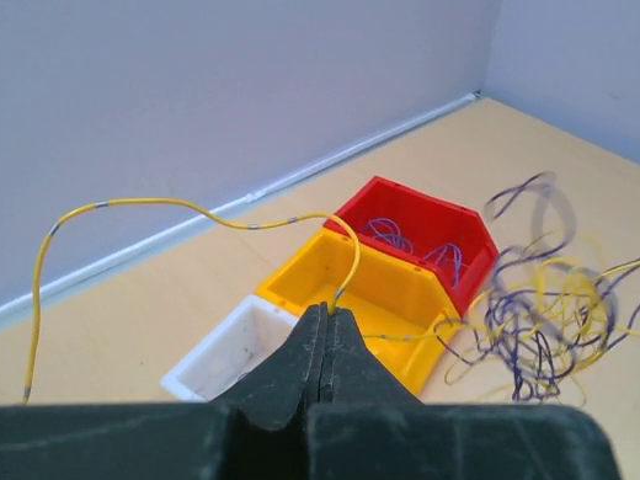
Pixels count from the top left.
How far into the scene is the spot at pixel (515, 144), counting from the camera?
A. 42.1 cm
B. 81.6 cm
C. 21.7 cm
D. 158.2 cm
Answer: B.
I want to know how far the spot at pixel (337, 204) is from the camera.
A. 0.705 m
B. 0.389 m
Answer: A.
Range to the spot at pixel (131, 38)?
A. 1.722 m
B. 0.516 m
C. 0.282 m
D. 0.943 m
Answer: B.
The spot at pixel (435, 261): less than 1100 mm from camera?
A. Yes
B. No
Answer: A.
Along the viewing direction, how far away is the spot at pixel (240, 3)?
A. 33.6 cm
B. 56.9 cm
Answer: B.
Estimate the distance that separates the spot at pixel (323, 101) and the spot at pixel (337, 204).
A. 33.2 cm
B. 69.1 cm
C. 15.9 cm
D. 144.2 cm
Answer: C.
